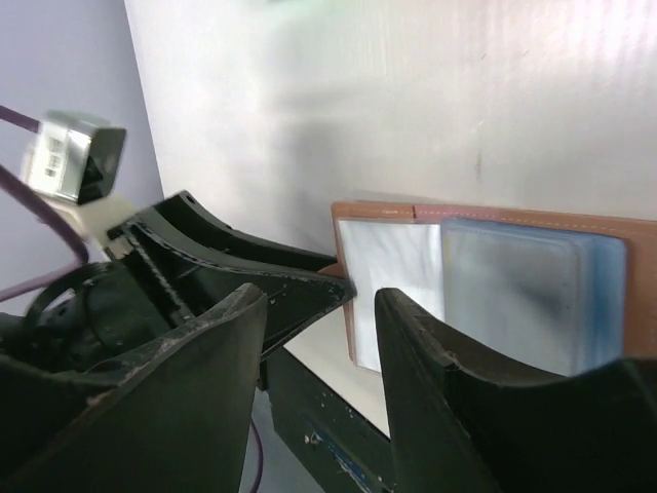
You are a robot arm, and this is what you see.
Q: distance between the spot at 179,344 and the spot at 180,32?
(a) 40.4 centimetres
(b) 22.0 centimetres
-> a
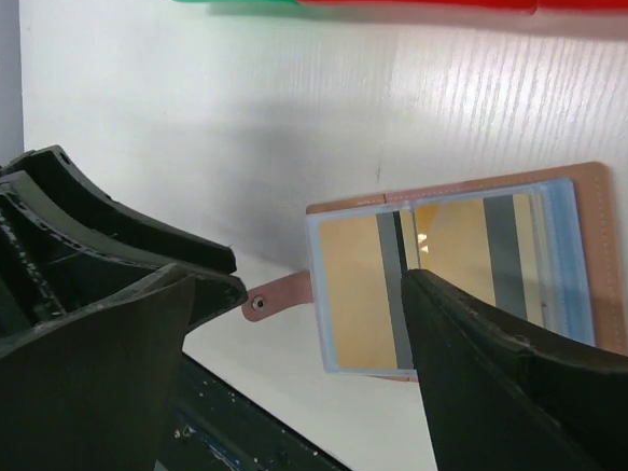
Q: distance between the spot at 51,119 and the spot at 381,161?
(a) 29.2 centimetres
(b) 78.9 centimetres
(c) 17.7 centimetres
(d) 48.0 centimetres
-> d
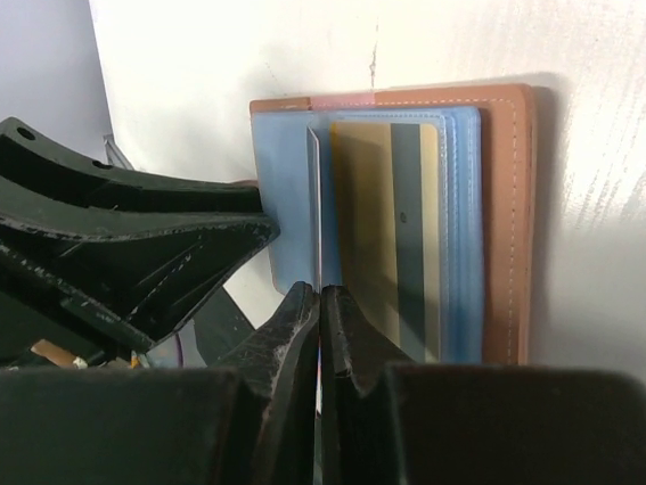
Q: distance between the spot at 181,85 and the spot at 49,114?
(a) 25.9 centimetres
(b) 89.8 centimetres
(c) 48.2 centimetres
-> c
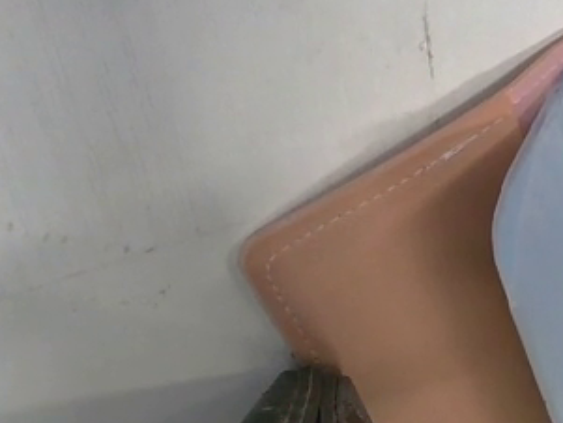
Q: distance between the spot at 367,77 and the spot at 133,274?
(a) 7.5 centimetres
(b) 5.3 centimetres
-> b
